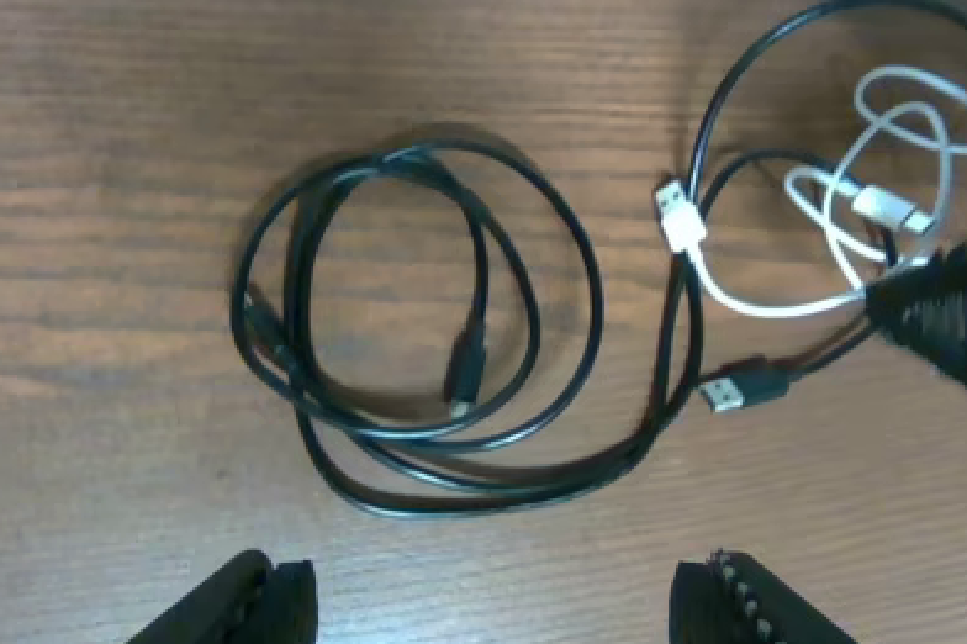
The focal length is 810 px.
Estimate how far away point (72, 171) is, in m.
0.27
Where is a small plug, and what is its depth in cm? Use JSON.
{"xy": [467, 366], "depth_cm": 29.0}
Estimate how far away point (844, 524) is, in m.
0.33
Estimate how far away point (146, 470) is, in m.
0.27
